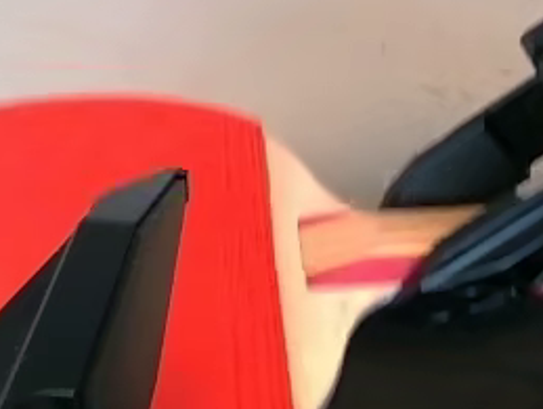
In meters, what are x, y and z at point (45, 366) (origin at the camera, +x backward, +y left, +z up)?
(-0.083, 0.022, -0.016)

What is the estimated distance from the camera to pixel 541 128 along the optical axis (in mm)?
251

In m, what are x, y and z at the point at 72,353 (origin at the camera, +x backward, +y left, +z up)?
(-0.085, 0.020, -0.015)

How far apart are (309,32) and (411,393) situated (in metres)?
0.189

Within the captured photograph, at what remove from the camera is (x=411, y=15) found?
383mm

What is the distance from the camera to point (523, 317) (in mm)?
261

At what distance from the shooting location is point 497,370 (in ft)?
0.820

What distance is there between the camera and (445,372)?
251 millimetres

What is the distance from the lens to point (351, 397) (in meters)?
0.249

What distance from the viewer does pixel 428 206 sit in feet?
0.852

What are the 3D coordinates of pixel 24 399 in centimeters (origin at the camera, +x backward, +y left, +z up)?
(-8.0, 2.3, -1.8)

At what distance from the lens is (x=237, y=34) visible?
37.7cm

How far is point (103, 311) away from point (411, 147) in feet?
0.813

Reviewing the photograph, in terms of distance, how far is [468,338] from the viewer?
0.258 m
